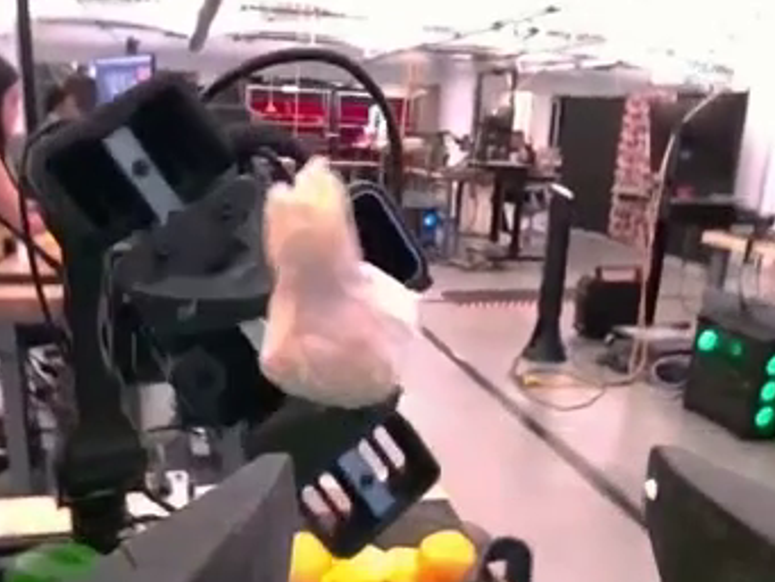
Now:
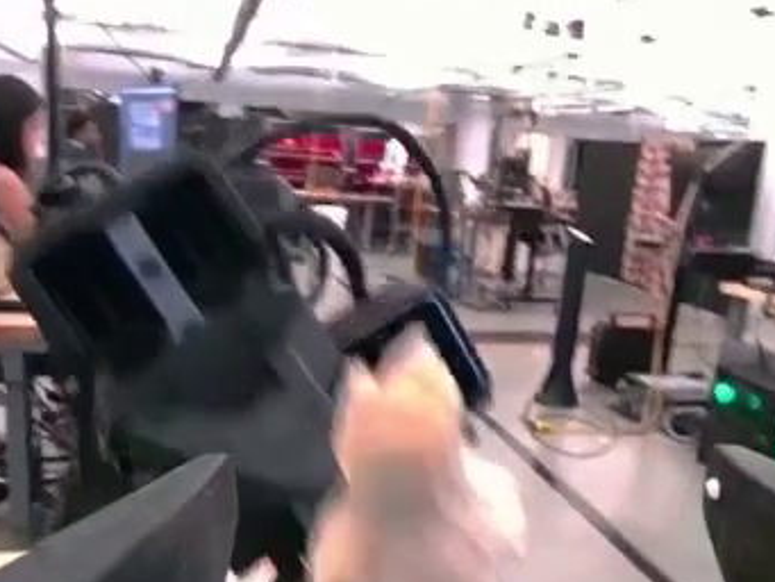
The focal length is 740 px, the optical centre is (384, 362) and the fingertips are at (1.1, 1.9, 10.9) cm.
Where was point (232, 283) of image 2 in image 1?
[210, 180]
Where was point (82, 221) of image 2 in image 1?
[82, 130]
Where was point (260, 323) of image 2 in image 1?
[232, 205]
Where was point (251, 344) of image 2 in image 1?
[225, 222]
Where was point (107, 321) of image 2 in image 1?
[106, 214]
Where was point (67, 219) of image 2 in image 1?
[68, 130]
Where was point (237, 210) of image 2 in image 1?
[212, 125]
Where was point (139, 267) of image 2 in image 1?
[131, 167]
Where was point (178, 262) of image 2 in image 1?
[165, 167]
